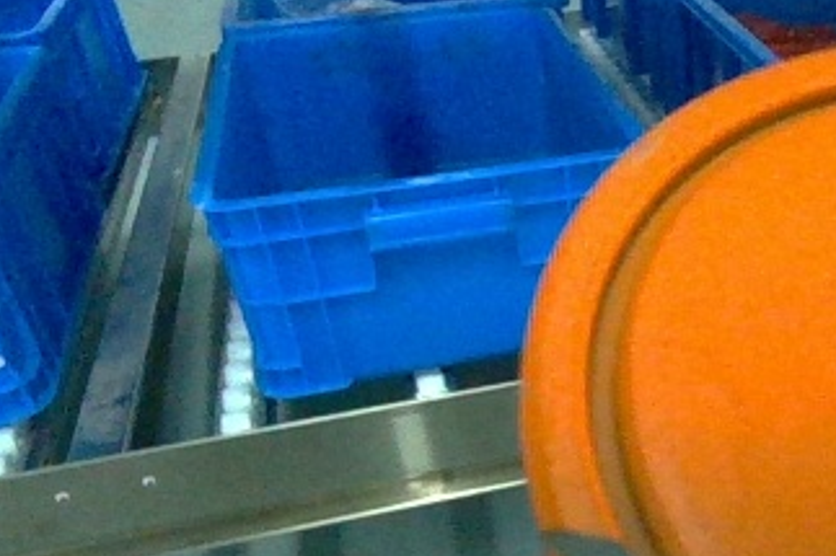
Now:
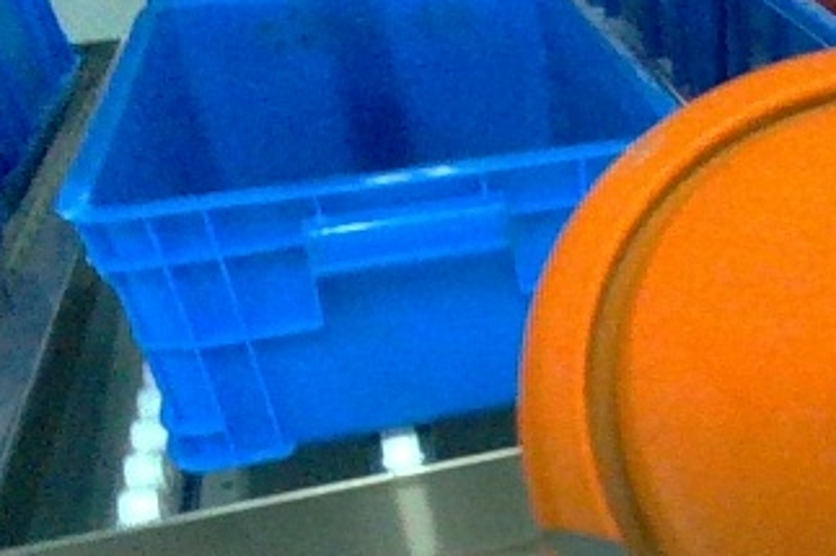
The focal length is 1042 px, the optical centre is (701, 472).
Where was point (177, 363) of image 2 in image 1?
[269, 315]
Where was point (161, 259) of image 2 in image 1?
[263, 239]
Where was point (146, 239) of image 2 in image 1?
[252, 223]
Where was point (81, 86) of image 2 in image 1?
[148, 97]
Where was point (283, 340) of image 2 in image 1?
[347, 298]
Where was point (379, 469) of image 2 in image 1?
[414, 397]
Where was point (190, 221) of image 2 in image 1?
[284, 210]
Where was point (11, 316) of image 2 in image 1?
[126, 284]
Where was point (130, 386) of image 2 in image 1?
[218, 340]
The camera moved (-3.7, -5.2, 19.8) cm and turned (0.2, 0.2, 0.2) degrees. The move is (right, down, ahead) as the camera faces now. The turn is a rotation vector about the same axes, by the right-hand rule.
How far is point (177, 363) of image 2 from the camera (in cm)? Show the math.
Match in image 1: (269, 315)
Lens distortion: small
With the camera's turn undone = (269, 315) rotated by (-0.2, -0.2, -0.2) degrees = (264, 320)
Disparity in x = 264 − 177 = 87 px
Pixels from centre = 264 − 701 = -437 px
Depth = (focal length × move right − pixels from centre × move ahead) / disparity = (1042 × (-3.7) − (-437) × 19.8) / 87 = (-3855.4 − (-8652.6)) / 87 = 4797.2 / 87 = 55.1 cm
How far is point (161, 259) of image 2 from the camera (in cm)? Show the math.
Match in image 1: (263, 239)
Lens distortion: small
With the camera's turn undone = (263, 239) rotated by (-0.2, -0.2, -0.2) degrees = (258, 244)
Disparity in x = 258 − 161 = 97 px
Pixels from centre = 258 − 701 = -443 px
Depth = (focal length × move right − pixels from centre × move ahead) / disparity = (1042 × (-3.7) − (-443) × 19.8) / 97 = (-3855.4 − (-8771.4)) / 97 = 4916 / 97 = 50.7 cm
